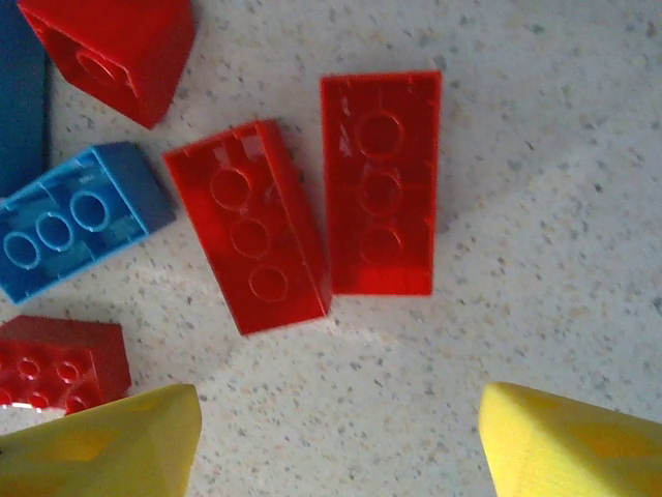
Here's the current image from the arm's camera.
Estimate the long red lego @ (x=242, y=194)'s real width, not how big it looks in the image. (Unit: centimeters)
3.7 centimeters.
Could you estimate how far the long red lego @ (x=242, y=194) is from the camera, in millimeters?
127 millimeters.
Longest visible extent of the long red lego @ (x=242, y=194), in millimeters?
63 millimeters.
